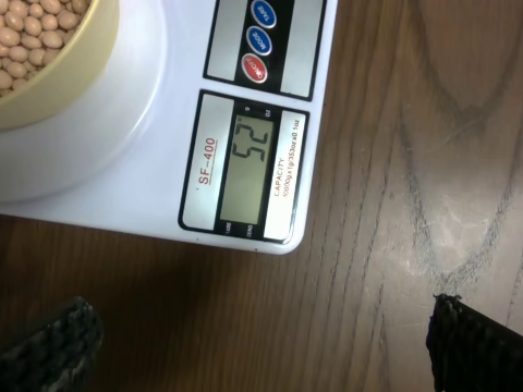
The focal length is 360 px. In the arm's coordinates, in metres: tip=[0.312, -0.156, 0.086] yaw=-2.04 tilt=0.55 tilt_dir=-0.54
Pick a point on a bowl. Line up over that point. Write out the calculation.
Bowl: pixel (67, 76)
Where the gripper would land: (257, 274)
Gap right in the image ≈ -0.067 m
Gap up in the image ≈ 0.077 m
Image right, in the arm's axes = (cos(yaw), sin(yaw)) = (cos(-2.04), sin(-2.04)) = (-0.452, -0.892)
Image up, in the arm's axes = (-sin(yaw), cos(yaw)) = (0.892, -0.452)
Move = gap right * image right + gap up * image up = -0.067 * (-0.452, -0.892) + 0.077 * (0.892, -0.452) = (0.099, 0.025) m
Goal = tip + move = (0.312, -0.156) + (0.099, 0.025) = (0.411, -0.131) m
Distance to move = sqrt(0.099^2 + 0.025^2) = 0.102 m
Lined up before the move (within 0.02 m)? 0.102 >= 0.02, so no
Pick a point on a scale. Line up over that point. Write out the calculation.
Scale: pixel (173, 159)
Where the gripper would land: (257, 274)
Gap right in the image ≈ -0.040 m
Gap up in the image ≈ 0.057 m
Image right, in the arm's axes = (cos(yaw), sin(yaw)) = (cos(-2.04), sin(-2.04)) = (-0.452, -0.892)
Image up, in the arm's axes = (-sin(yaw), cos(yaw)) = (0.892, -0.452)
Move = gap right * image right + gap up * image up = -0.040 * (-0.452, -0.892) + 0.057 * (0.892, -0.452) = (0.069, 0.010) m
Goal = tip + move = (0.312, -0.156) + (0.069, 0.010) = (0.381, -0.146) m
Distance to move = sqrt(0.069^2 + 0.010^2) = 0.070 m
Lined up before the move (within 0.02 m)? 0.070 >= 0.02, so no
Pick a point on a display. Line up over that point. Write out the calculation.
Display: pixel (251, 143)
Where the gripper would land: (257, 274)
Gap right in the image ≈ -0.004 m
Gap up in the image ≈ 0.068 m
Image right, in the arm's axes = (cos(yaw), sin(yaw)) = (cos(-2.04), sin(-2.04)) = (-0.452, -0.892)
Image up, in the arm's axes = (-sin(yaw), cos(yaw)) = (0.892, -0.452)
Move = gap right * image right + gap up * image up = -0.004 * (-0.452, -0.892) + 0.068 * (0.892, -0.452) = (0.062, -0.027) m
Goal = tip + move = (0.312, -0.156) + (0.062, -0.027) = (0.374, -0.183) m
Distance to move = sqrt(0.062^2 + (-0.027)^2) = 0.068 m
Lined up before the move (within 0.02 m)? 0.068 >= 0.02, so no
